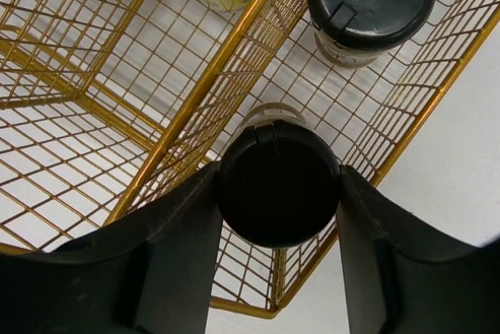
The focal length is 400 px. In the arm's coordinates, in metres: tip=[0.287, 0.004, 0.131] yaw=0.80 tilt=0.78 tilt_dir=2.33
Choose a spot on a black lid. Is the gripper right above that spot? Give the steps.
Black lid: at (278, 193)
Going straight down, the gripper lands at: (281, 172)
Gap right in the picture ≈ -0.001 m
Gap up in the picture ≈ -0.002 m
Picture right, in the arm's axes = (cos(yaw), sin(yaw)) = (cos(0.80), sin(0.80)) = (0.697, 0.717)
Picture up, in the arm's axes = (-sin(yaw), cos(yaw)) = (-0.717, 0.697)
Move = gap right × picture right + gap up × picture up = -0.001 × (0.697, 0.717) + (-0.002) × (-0.717, 0.697) = (0.001, -0.002) m
Goal = tip + move = (0.287, 0.004) + (0.001, -0.002) = (0.288, 0.002) m
Length of the move = √(0.001² + (-0.002)²) = 0.002 m
Lined up (within 0.02 m)? 0.002 < 0.02, so yes
